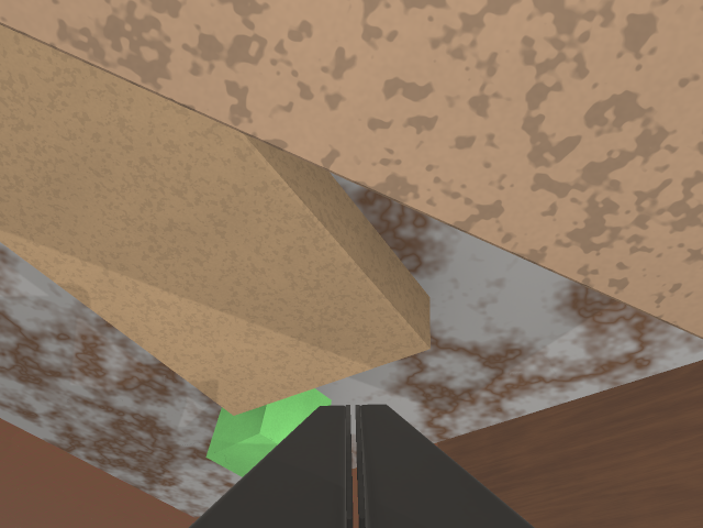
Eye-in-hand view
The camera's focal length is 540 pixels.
1. Could you estimate how far the block at 259,430 is from the camera? Give it in m. Reply in plain English.
0.216 metres.
2. The surface at 291,270 is how far from the camera? Give it in m. Reply in plain English.
It's about 0.166 metres away.
3. Can you tell how far the box at 194,235 is from the camera? Give it in m. Reply in plain English.
Maybe 0.161 metres.
4. What is the direct line distance between the block at 259,430 and the box at 194,235? Give it in m. Reply in plain English.
Close to 0.093 metres.
5. The surface at 1,149 is less than 0.09 metres from camera, true? Return a boolean.
false
6. Say which is more distant from the camera: the surface at 24,327 or the surface at 576,465. Reply in plain English.
The surface at 576,465 lies farther out.
